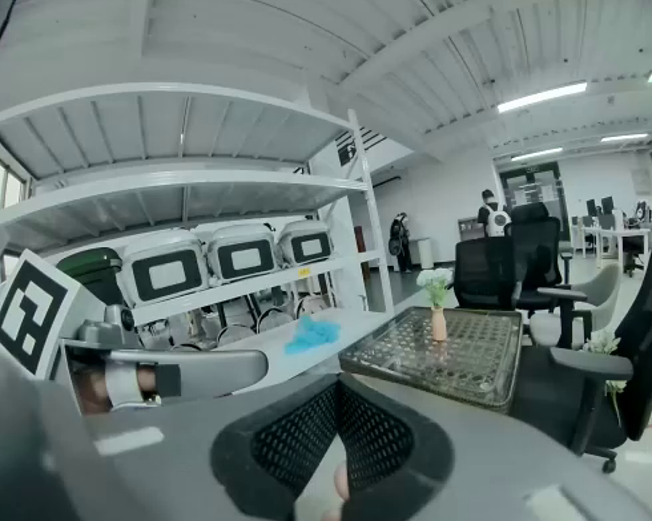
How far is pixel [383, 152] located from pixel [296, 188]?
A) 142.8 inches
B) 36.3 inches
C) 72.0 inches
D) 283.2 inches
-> A
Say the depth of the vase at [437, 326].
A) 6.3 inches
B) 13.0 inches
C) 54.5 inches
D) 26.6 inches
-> D
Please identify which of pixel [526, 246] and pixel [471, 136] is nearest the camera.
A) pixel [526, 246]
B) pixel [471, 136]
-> A
